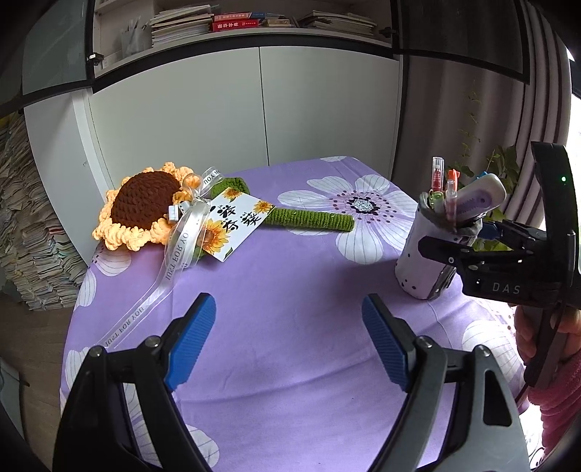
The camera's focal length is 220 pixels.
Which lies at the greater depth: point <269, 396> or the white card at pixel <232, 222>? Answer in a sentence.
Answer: Between point <269, 396> and the white card at pixel <232, 222>, the greater distance from the camera belongs to the white card at pixel <232, 222>.
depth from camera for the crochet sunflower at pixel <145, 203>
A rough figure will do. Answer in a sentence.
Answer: The range from the camera to the crochet sunflower at pixel <145, 203> is 11 in.
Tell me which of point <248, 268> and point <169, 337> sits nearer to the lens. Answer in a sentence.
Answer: Of point <248, 268> and point <169, 337>, nearest the camera position is point <169, 337>.
